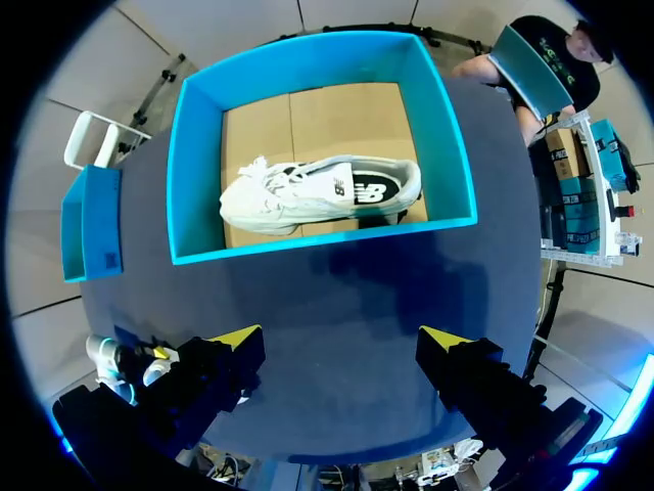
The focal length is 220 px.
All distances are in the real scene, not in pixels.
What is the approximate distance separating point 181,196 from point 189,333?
0.319 meters

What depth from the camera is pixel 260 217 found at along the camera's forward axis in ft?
0.886

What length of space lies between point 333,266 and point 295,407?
1.098 ft

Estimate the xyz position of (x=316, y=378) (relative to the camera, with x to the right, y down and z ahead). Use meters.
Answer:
(-0.049, 0.251, 0.370)

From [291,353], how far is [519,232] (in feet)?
1.726

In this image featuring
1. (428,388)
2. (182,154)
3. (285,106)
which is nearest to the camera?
(182,154)

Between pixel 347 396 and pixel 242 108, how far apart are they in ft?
2.031

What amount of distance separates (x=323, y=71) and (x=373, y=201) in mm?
251

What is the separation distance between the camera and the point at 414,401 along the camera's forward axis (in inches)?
14.67

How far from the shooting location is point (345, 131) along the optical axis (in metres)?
0.329

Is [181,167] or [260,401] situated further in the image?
[260,401]

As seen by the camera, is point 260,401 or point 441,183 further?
point 260,401

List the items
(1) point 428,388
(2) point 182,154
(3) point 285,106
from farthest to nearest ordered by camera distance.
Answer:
(1) point 428,388 > (3) point 285,106 > (2) point 182,154

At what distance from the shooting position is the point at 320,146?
13.08 inches

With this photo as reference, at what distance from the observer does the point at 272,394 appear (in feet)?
1.237

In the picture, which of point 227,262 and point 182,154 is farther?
point 227,262

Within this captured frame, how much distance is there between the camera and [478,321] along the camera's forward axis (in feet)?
1.168

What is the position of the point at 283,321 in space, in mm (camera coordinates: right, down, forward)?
(-103, 125, 361)

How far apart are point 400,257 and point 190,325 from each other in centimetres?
45.5

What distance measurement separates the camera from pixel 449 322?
14.04 inches

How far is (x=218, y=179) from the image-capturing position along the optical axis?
33.2 centimetres

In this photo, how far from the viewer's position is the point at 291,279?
1.162 ft

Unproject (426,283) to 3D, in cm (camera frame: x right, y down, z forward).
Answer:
(14.9, 5.6, 35.1)
